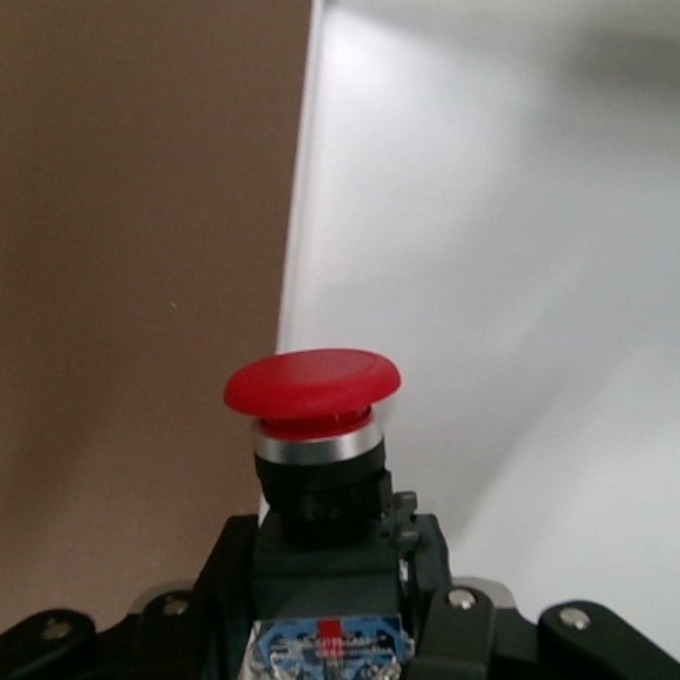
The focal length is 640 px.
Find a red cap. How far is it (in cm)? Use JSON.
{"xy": [309, 395], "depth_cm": 13.8}
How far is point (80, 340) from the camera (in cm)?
33.3
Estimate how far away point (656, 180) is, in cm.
20.8
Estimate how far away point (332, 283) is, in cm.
19.3
